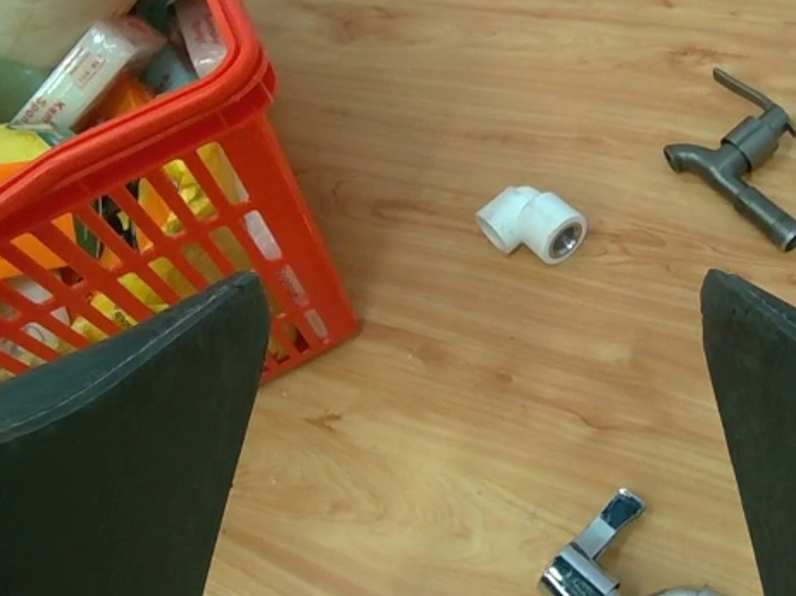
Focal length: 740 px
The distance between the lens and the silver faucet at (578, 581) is 34.5 cm.
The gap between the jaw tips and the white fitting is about 32.2 cm.
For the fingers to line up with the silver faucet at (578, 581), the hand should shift 4.9 cm to the right.
